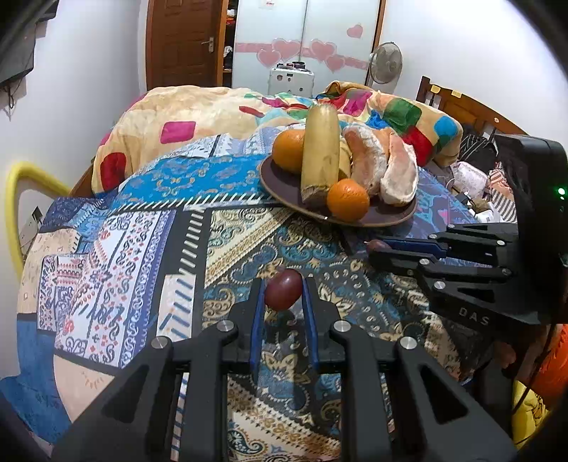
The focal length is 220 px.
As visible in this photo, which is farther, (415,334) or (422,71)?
(422,71)

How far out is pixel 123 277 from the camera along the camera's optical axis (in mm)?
139

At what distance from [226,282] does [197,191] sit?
0.126 meters

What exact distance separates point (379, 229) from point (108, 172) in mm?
634

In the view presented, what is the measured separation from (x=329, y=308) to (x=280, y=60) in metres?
2.155

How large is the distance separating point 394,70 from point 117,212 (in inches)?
81.38

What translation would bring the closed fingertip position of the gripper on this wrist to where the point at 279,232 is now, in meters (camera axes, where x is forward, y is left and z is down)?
(0.068, 0.005, -0.032)

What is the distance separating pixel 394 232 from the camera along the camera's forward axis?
0.208 meters

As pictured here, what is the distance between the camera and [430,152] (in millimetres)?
571

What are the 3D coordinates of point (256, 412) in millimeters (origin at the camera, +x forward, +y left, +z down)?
(84, 15, 96)

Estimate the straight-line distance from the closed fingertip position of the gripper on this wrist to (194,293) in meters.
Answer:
0.067

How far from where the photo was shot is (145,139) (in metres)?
0.459

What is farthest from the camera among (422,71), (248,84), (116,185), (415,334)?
(248,84)

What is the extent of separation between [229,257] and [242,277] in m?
0.023

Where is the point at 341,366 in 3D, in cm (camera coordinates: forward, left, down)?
(6.1, -1.9, 4.6)

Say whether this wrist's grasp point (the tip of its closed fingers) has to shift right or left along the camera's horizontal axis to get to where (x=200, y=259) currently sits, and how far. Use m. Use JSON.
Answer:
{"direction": "left", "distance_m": 0.068}

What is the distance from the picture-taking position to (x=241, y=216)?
0.683 ft

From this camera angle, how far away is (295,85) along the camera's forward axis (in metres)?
1.448

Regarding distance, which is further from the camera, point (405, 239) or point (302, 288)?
point (405, 239)

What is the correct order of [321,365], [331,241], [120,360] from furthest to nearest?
[331,241] > [120,360] > [321,365]

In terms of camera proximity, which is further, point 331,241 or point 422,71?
point 422,71

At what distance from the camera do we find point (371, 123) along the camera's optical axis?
0.728m

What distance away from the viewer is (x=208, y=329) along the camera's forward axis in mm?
72

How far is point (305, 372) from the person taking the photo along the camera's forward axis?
106mm

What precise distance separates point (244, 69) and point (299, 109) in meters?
1.392

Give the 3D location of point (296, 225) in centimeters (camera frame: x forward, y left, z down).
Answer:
(20.7, -1.1, -0.4)

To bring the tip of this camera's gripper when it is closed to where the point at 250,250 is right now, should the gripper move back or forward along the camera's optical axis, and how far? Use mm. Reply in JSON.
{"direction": "forward", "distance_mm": 48}
